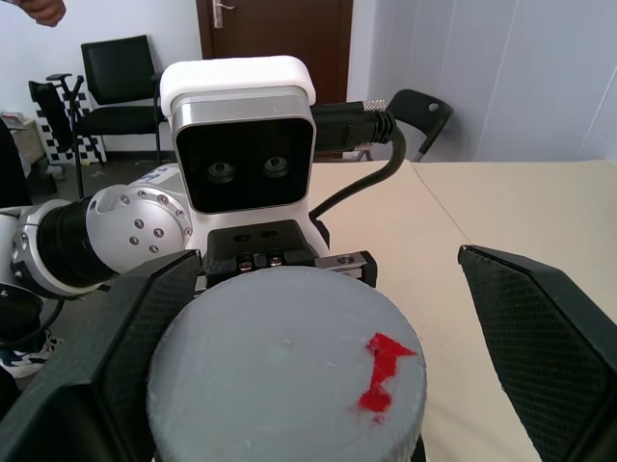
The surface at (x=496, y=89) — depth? The surface at (x=496, y=89) sits about 0.99 m away.
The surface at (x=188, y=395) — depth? The surface at (x=188, y=395) sits about 0.06 m away.
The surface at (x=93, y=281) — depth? The surface at (x=93, y=281) sits about 0.23 m away.
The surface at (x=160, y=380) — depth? The surface at (x=160, y=380) sits about 0.07 m away.
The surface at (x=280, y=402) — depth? The surface at (x=280, y=402) sits about 0.06 m away.
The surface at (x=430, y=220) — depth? The surface at (x=430, y=220) sits about 0.51 m away.
